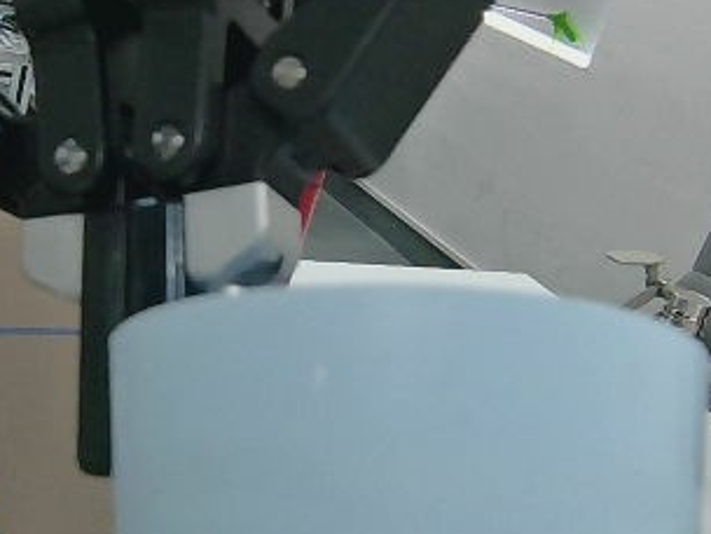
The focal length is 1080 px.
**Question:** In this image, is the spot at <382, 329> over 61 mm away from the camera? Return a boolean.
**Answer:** true

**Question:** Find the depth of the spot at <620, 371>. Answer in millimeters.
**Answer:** around 118 mm

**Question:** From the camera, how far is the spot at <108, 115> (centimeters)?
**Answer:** around 16.2 cm

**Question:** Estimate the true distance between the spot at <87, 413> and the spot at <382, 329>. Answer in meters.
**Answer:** around 0.063 m

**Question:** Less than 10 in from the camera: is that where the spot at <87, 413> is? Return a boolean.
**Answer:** true

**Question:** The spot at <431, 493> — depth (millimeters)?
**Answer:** around 110 mm

